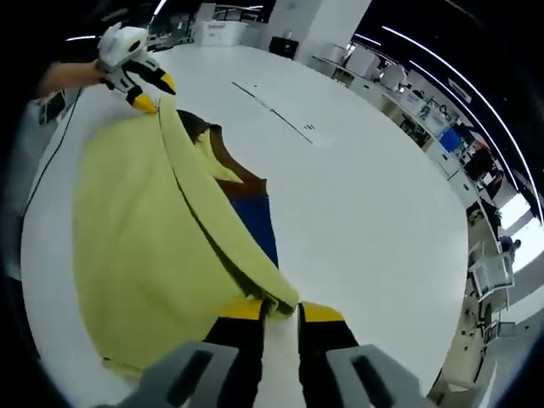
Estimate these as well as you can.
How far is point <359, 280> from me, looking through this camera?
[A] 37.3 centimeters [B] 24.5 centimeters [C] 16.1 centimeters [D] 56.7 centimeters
C
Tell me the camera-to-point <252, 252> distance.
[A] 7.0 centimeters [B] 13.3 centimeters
B
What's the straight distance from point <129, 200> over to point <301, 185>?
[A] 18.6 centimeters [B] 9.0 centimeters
A
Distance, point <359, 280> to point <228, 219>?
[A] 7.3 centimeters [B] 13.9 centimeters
B
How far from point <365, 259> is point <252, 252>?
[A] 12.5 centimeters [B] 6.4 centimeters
A
